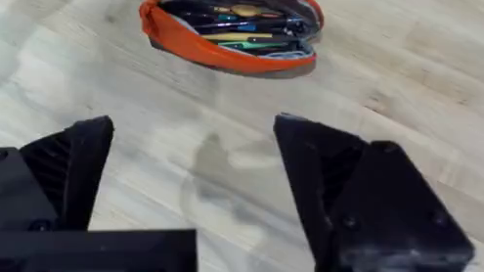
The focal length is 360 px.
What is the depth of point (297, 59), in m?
0.405
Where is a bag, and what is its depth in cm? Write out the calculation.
Location: (235, 23)
Edge pixels: (141, 4), (316, 41)
Apparent span = sqrt((316 - 141)^2 + (41 - 4)^2) = 179 px
Actual span: about 23.7 cm
Depth = focal length * actual span / apparent span = 360 * 23.7 / 179 = 47.7 cm
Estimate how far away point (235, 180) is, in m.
0.478
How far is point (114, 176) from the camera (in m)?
0.497
